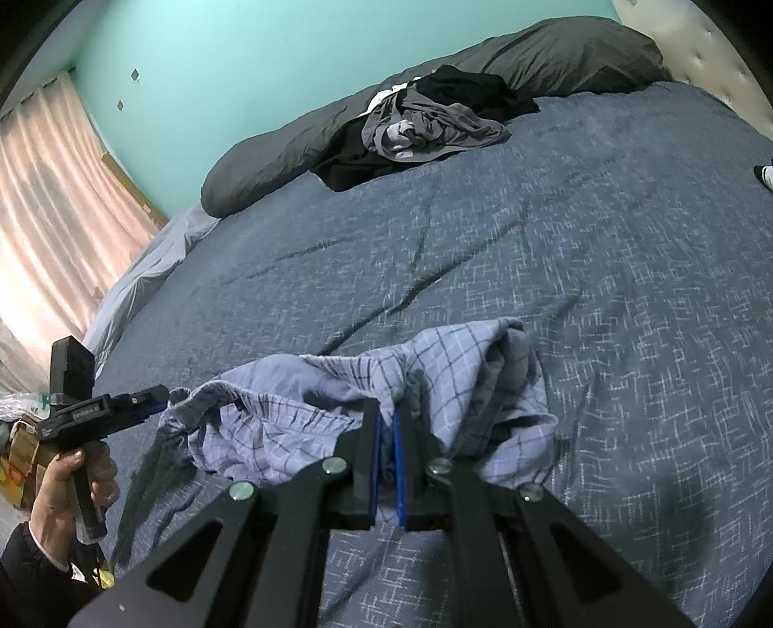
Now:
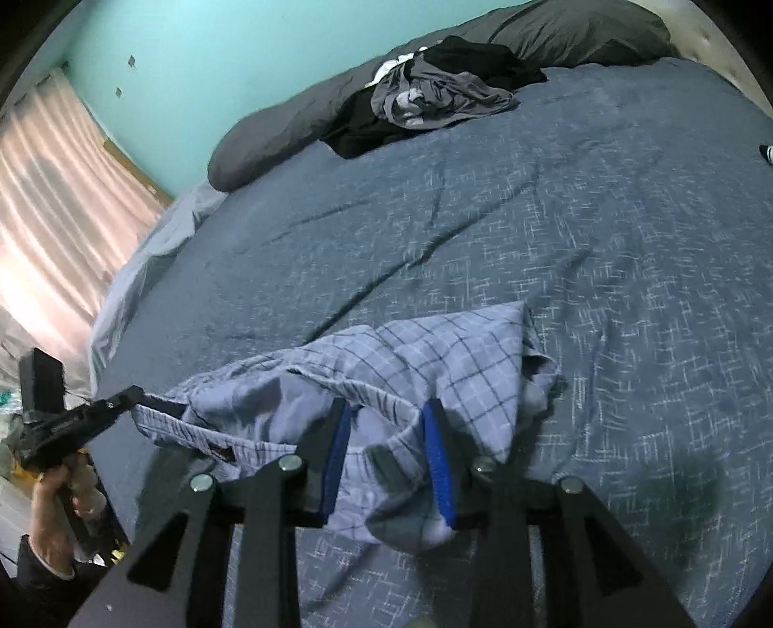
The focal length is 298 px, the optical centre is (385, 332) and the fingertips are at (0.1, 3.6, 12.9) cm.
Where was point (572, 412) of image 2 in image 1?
[552, 474]
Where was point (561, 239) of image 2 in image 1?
[548, 284]
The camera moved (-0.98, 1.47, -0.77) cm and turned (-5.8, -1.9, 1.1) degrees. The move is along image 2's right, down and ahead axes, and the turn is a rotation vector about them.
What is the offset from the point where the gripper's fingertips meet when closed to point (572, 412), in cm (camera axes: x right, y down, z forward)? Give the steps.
Match in image 1: (552, 474)
Lens distortion: too large to triangulate
Depth ≈ 12.7 cm
Right of the camera ≈ 9.6 cm
Down from the camera ≈ 4.1 cm
From the fingertips = (right, down, depth) − fingertips = (9.6, 4.1, 12.7) − (0.1, 3.6, 12.9) = (9.5, 0.5, -0.2) cm
Is that point where the fingertips would close? no
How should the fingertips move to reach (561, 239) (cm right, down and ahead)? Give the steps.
Match in image 1: (548, 284)
Lens distortion: too large to triangulate
Depth ≈ 19.0 cm
Right of the camera ≈ 13.4 cm
Down from the camera ≈ -7.1 cm
From the fingertips = (right, down, depth) − fingertips = (13.4, -7.1, 19.0) − (0.1, 3.6, 12.9) = (13.3, -10.7, 6.1) cm
Is that point where the fingertips would close? no
